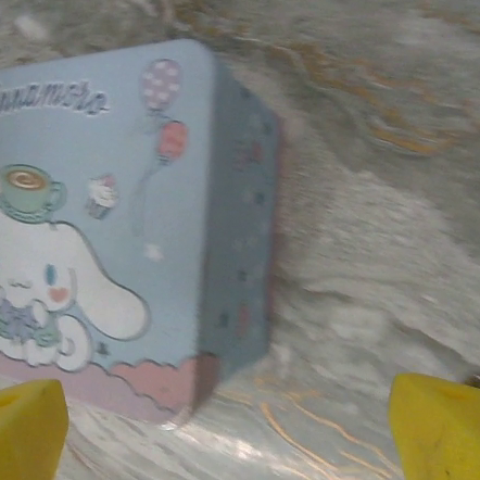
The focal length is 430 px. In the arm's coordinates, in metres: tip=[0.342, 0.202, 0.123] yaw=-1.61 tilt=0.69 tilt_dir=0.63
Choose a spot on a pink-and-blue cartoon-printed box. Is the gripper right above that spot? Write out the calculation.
Pink-and-blue cartoon-printed box: pixel (89, 193)
Spot straight below the gripper: (335, 332)
Error right in the image ≈ -0.069 m
Error up in the image ≈ 0.057 m
Image right, in the arm's axes = (cos(yaw), sin(yaw)) = (cos(-1.61), sin(-1.61)) = (-0.039, -0.999)
Image up, in the arm's axes = (-sin(yaw), cos(yaw)) = (0.999, -0.039)
Move = error right × image right + error up × image up = -0.069 × (-0.039, -0.999) + 0.057 × (0.999, -0.039) = (0.060, 0.067) m
New position = tip + move = (0.342, 0.202) + (0.060, 0.067) = (0.402, 0.269) m
Length of the move = √(0.060² + 0.067²) = 0.090 m
Lined up (within 0.02 m)? 0.090 ≥ 0.02, so no
